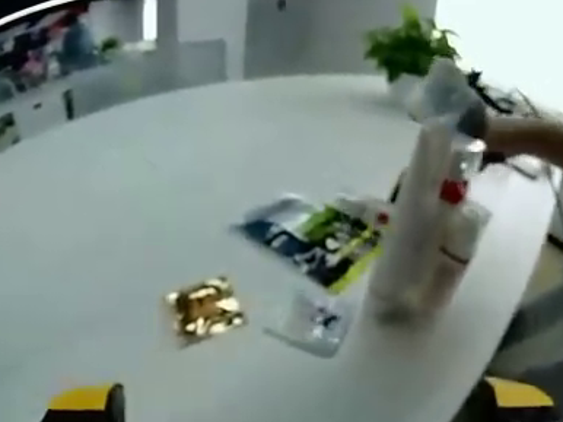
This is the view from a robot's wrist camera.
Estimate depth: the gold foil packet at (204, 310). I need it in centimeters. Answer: About 27.4 centimeters
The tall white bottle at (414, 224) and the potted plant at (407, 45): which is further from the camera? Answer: The potted plant
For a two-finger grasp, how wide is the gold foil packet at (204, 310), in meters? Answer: About 0.060 meters
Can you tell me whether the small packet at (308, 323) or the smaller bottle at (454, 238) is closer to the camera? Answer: The smaller bottle
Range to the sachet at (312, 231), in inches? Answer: About 14.4 inches
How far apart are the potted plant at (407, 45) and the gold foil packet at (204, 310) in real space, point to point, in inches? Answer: About 39.8 inches
